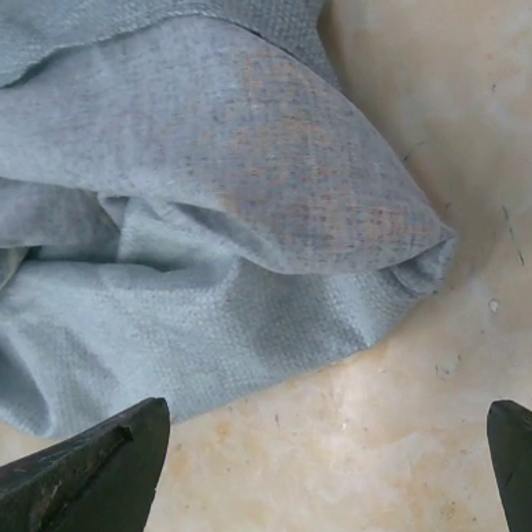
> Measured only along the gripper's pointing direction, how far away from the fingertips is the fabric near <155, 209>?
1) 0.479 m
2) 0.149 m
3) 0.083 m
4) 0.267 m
3) 0.083 m
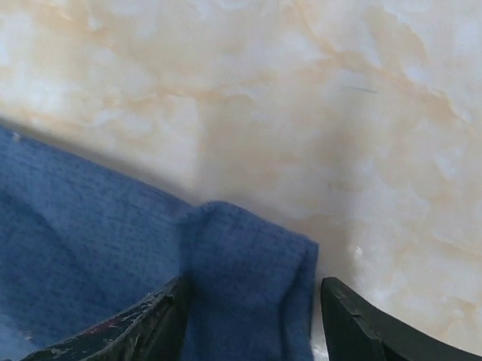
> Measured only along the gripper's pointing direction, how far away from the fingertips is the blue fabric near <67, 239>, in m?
0.008 m
